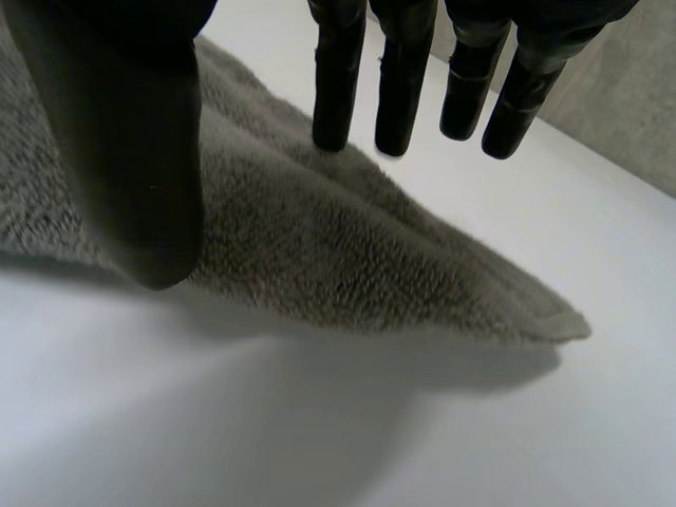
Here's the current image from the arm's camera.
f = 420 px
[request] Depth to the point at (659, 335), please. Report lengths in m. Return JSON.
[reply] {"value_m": 0.286}
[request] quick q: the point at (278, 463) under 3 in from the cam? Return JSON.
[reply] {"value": false}
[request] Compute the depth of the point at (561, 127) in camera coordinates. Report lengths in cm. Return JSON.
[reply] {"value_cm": 59.3}
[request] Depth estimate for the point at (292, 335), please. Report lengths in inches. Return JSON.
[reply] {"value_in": 7.7}
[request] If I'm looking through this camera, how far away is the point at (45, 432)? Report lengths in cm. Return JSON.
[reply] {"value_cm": 15.0}
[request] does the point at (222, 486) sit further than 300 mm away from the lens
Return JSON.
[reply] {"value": false}
